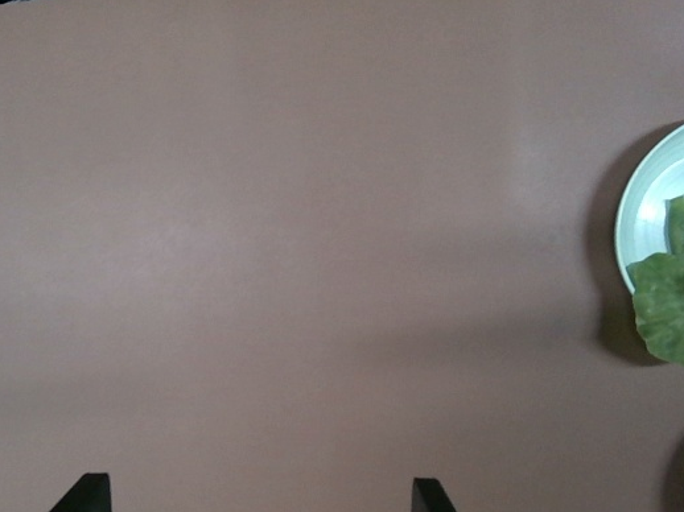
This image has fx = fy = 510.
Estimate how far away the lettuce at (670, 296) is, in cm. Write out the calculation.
Physical span ~ 14.1 cm
Endpoints: (670, 201), (670, 360)
Span in the image = 360 - 201 = 159 px
Distance = focal length * physical span / span in the image = 510 * 14.1 / 159 = 45.2 cm
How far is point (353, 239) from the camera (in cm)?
47.4
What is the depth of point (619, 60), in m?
0.443
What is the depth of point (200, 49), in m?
0.463
